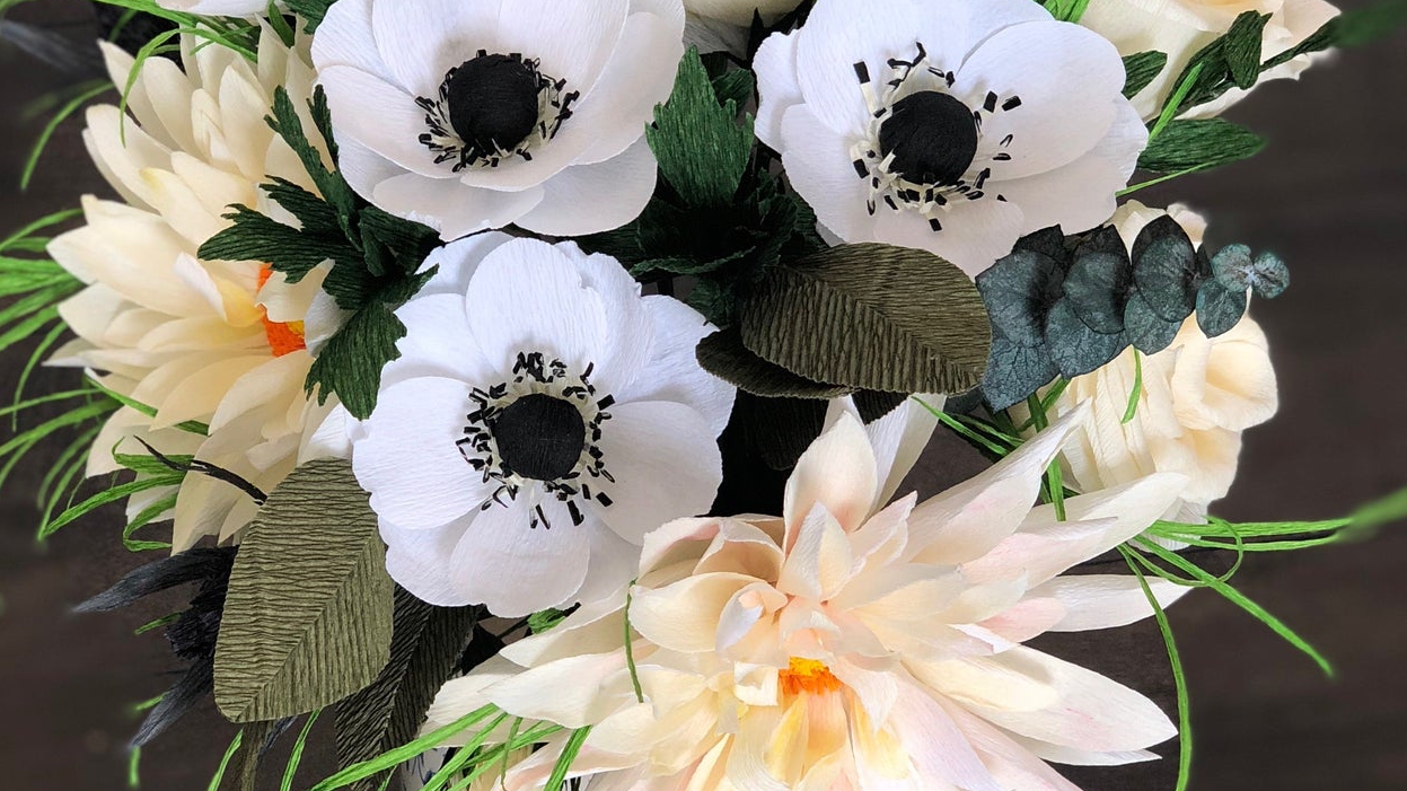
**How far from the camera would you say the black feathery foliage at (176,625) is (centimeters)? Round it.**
about 63 centimeters

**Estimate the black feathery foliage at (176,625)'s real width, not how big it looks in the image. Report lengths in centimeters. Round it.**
about 4 centimeters

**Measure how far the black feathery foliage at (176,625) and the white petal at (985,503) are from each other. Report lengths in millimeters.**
about 176 millimeters

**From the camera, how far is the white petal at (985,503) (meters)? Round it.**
about 0.59 meters

